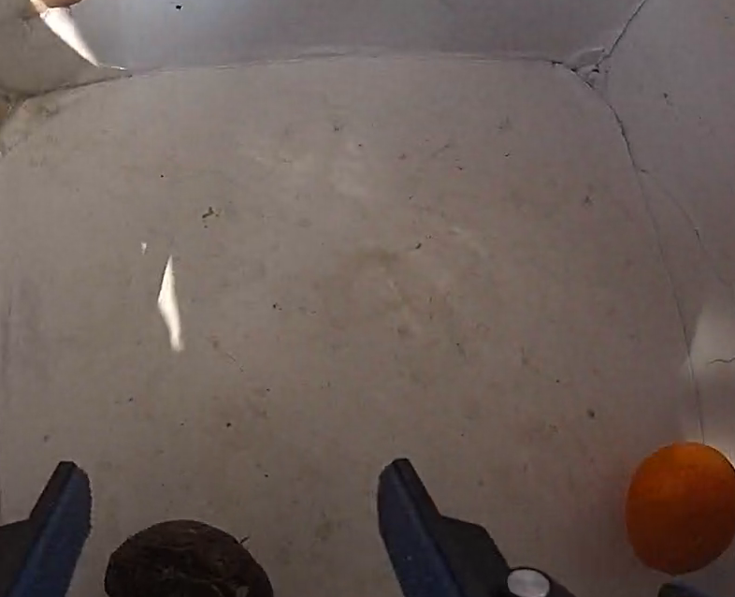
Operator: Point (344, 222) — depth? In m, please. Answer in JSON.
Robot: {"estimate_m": 0.181}
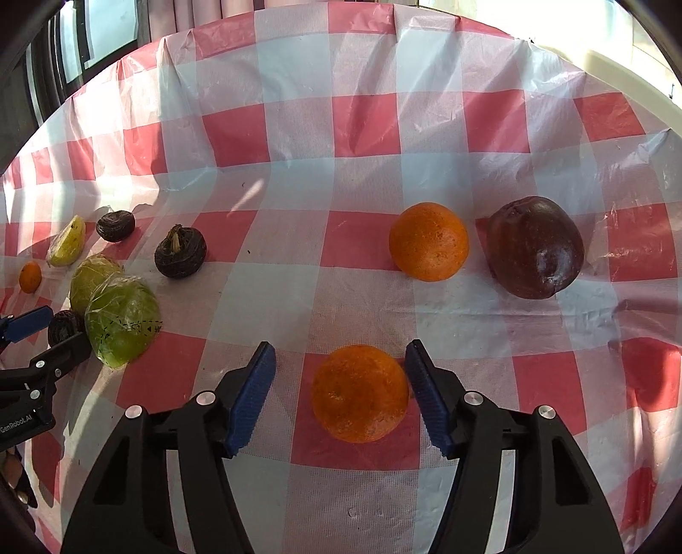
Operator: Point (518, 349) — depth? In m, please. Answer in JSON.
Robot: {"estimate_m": 0.124}
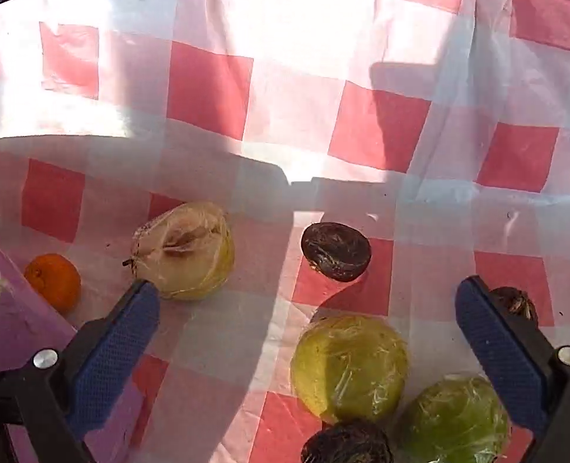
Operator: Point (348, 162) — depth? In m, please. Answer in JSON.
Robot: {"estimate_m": 0.233}
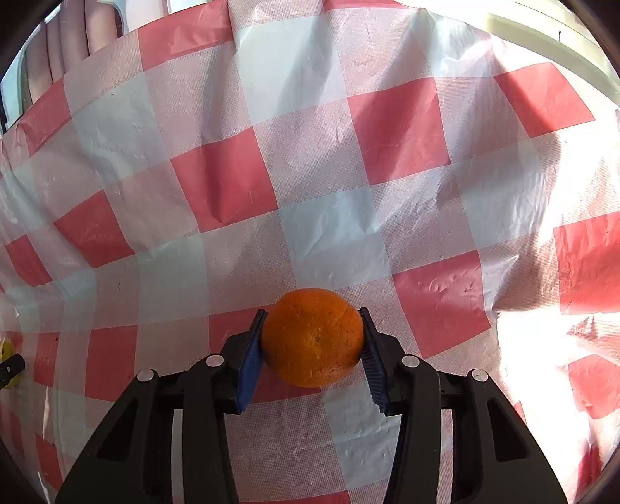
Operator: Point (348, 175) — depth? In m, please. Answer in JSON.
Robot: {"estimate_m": 0.132}
